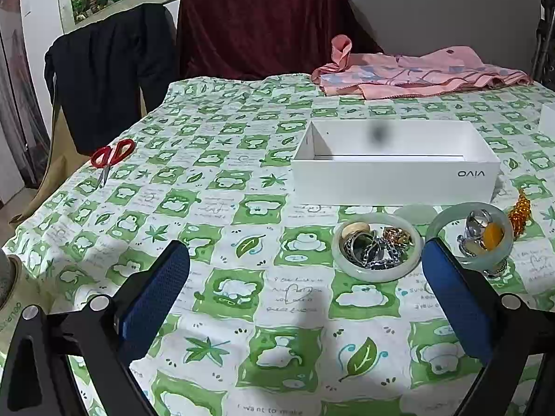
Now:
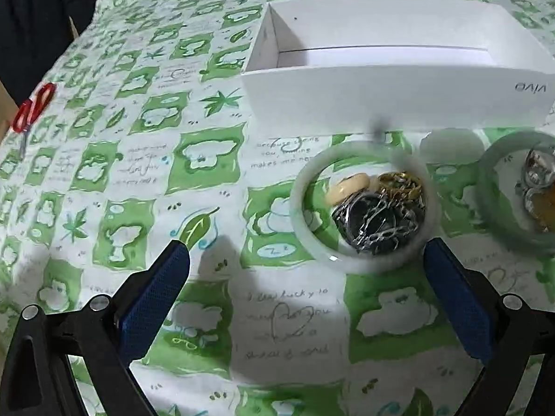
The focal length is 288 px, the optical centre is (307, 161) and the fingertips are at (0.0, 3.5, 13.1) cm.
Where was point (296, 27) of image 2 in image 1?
[328, 140]
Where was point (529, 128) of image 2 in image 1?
[479, 203]
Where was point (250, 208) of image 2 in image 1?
[284, 237]
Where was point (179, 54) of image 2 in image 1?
[244, 146]
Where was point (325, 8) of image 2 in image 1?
[350, 129]
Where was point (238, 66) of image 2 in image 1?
[286, 160]
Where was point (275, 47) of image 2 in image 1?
[312, 151]
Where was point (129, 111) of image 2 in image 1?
[206, 175]
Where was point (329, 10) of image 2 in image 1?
[353, 131]
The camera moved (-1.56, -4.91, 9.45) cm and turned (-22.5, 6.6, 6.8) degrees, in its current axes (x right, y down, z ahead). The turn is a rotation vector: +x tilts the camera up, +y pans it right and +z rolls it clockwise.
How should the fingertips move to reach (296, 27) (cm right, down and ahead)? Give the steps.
Match in image 1: (328, 140)
Lens distortion: too large to triangulate
Estimated depth ≈ 19.8 cm
Right of the camera ≈ -0.8 cm
Down from the camera ≈ -10.0 cm
From the fingertips = (right, down, depth) − fingertips = (-0.8, -10.0, 19.8) − (0.0, 3.5, 13.1) = (-0.8, -13.5, 6.7) cm
Is that point where the fingertips would close? no
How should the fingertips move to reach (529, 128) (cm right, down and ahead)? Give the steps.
Match in image 1: (479, 203)
Lens distortion: too large to triangulate
Estimated depth ≈ 14.7 cm
Right of the camera ≈ 14.6 cm
Down from the camera ≈ -2.2 cm
From the fingertips = (right, down, depth) − fingertips = (14.6, -2.2, 14.7) − (0.0, 3.5, 13.1) = (14.6, -5.7, 1.6) cm
Is that point where the fingertips would close? no
